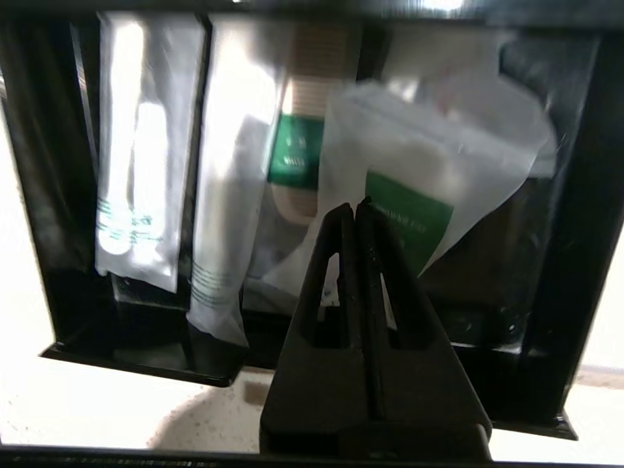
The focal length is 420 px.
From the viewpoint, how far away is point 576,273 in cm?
14.3

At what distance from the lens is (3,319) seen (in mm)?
241

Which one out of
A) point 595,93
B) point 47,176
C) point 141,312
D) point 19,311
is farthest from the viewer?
point 19,311

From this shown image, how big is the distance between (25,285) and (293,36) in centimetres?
19.8

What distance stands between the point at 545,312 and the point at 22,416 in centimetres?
30.1

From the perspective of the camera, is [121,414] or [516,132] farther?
[121,414]

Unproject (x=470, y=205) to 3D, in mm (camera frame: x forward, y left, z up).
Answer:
(143, -54, 10)

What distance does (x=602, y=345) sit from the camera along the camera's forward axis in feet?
0.626

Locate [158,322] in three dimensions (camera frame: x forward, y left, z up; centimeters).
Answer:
(19.7, 7.1, -4.1)

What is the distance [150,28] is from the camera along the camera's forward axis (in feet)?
0.506

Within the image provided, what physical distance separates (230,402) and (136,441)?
69mm

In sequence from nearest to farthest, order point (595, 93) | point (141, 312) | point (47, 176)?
point (595, 93) → point (47, 176) → point (141, 312)

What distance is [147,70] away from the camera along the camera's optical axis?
6.29 inches

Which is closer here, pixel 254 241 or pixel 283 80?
pixel 283 80

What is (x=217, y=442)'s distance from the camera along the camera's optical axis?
0.242 m

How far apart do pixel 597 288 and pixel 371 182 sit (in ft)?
0.265

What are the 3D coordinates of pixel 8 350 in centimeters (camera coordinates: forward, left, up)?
(24.7, 17.7, -6.8)

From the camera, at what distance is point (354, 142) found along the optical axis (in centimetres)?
14.6

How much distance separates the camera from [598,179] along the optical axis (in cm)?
13.4

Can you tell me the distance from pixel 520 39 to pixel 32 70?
171 millimetres

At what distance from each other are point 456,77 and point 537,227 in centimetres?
6.7

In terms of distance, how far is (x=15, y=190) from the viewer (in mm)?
215

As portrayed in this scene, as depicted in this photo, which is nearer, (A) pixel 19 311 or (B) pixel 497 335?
(B) pixel 497 335
